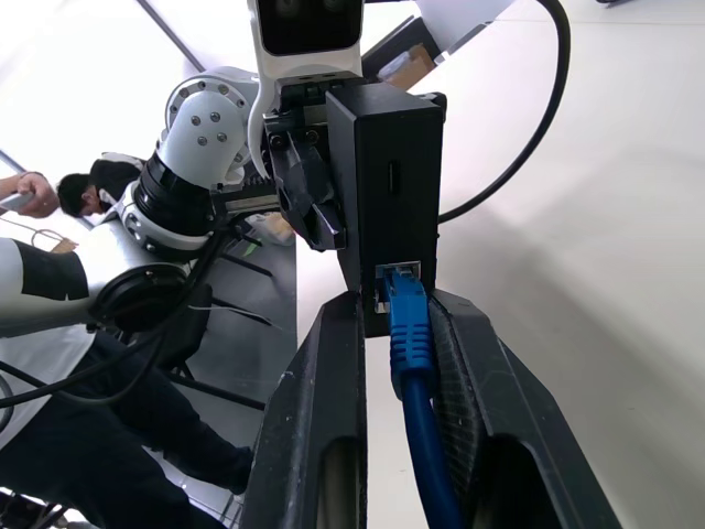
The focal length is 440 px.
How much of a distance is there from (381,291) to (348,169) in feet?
0.099

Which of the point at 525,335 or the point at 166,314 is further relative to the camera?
the point at 166,314

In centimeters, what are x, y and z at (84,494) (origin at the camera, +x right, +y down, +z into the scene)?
(-52.2, 45.7, 85.2)

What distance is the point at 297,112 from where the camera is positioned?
6.63 inches

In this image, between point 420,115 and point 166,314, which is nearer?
point 420,115

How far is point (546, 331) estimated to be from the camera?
0.221 metres

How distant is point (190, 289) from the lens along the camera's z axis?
30.8 cm

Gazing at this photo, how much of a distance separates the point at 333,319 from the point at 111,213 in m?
0.286

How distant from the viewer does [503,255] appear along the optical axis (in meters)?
0.277

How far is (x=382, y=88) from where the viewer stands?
107mm

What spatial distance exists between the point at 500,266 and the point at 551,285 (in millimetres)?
39

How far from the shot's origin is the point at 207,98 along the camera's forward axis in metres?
0.253

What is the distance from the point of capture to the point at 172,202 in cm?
28.0

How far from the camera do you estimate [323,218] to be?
4.53 inches

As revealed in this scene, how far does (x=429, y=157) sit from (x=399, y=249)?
0.074 feet

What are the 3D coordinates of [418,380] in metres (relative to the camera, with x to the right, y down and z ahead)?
(0.012, 0.020, 0.075)

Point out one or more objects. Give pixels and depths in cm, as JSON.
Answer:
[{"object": "small black box", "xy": [388, 182], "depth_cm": 9.6}]
